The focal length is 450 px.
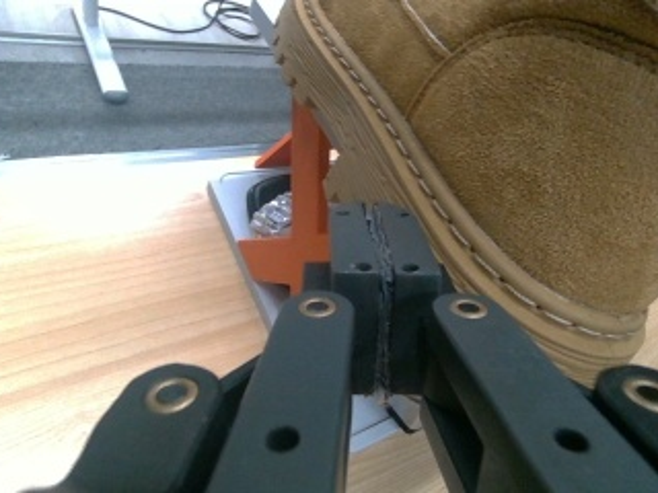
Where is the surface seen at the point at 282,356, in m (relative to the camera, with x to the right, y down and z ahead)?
(-0.007, 0.016, 0.065)

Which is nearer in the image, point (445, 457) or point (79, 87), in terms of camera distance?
point (445, 457)

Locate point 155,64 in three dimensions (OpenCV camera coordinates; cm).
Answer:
(-57.4, -60.2, 148.2)

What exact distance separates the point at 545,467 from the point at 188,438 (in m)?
0.04

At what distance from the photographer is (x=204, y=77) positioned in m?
1.54

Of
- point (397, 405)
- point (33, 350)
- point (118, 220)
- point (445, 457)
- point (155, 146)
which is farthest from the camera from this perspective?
point (155, 146)

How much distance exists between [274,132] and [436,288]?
1482 millimetres

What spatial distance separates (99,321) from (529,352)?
28.6cm

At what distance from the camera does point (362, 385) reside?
0.289 ft

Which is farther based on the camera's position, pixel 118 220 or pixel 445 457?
pixel 118 220

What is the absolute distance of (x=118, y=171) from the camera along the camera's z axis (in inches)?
14.45

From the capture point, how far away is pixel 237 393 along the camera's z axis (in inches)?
2.66

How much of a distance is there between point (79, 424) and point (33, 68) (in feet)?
4.49

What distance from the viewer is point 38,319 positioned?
0.28 meters

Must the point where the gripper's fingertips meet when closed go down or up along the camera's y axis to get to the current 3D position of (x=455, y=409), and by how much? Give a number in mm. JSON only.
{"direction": "down", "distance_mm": 26}

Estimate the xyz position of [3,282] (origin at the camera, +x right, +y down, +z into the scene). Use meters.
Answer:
(-0.203, 0.022, 0.281)

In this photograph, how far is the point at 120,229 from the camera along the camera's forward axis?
0.34 metres

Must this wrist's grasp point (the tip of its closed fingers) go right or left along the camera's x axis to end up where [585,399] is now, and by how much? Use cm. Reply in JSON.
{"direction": "right", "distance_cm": 2.0}

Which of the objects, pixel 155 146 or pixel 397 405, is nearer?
pixel 397 405

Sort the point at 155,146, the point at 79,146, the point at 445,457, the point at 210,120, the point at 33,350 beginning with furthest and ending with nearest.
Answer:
the point at 210,120
the point at 155,146
the point at 79,146
the point at 33,350
the point at 445,457

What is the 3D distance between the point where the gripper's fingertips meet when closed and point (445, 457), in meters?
0.05

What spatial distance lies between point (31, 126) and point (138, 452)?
1.36m

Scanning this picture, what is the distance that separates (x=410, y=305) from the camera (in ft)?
0.28

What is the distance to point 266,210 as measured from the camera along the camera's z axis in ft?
1.11

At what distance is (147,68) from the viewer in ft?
4.76

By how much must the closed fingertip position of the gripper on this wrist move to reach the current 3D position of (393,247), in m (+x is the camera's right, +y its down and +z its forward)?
(0.001, -0.002, -0.017)

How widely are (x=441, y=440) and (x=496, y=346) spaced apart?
2.1cm
